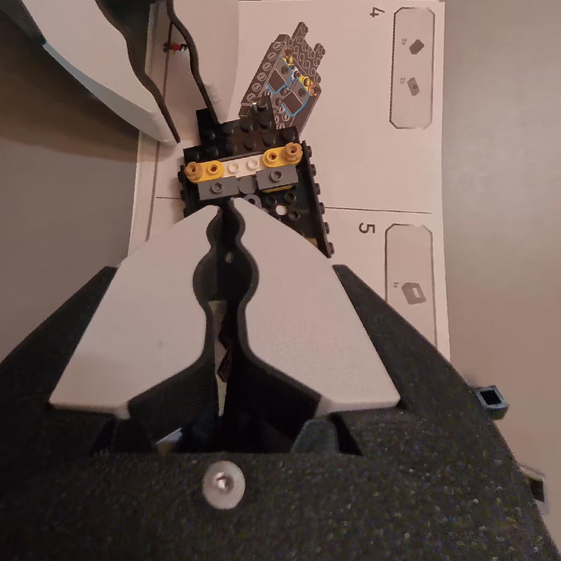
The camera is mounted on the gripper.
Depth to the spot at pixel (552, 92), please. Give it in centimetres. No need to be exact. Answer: 16 cm
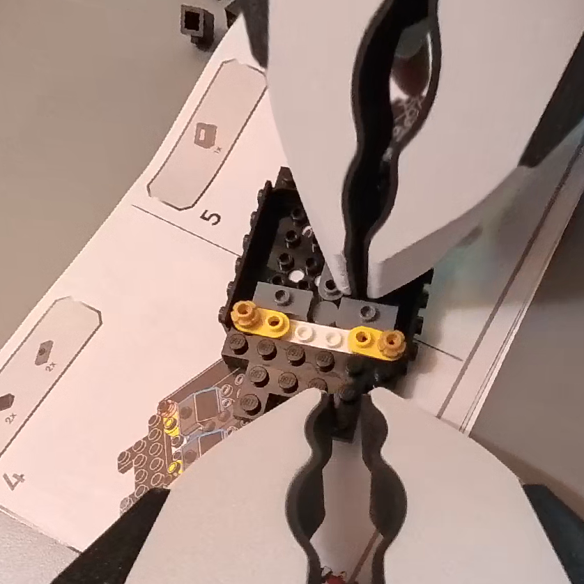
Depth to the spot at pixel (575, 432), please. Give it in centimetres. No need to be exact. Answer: 14 cm
